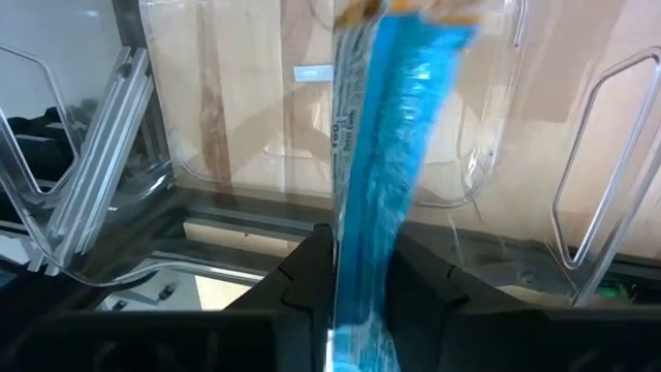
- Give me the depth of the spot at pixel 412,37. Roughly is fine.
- ~3 in.
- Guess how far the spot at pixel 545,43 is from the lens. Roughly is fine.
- ~7 in.
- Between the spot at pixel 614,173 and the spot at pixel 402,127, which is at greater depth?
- The spot at pixel 614,173.
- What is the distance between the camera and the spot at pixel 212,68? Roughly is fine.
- ~9 in.
